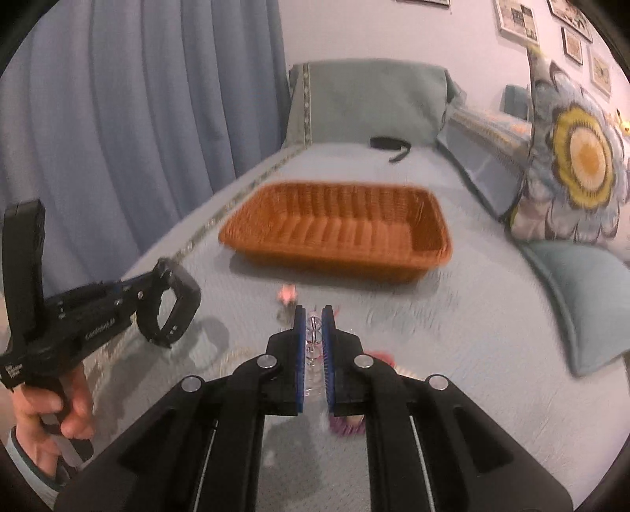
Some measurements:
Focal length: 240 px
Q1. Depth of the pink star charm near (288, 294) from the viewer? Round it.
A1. 28 centimetres.

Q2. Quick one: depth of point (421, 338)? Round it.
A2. 23 centimetres.

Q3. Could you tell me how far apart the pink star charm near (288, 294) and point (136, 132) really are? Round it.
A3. 53 centimetres.

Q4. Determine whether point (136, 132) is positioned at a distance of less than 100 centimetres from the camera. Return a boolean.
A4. True

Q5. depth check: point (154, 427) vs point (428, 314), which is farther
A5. Point (428, 314).

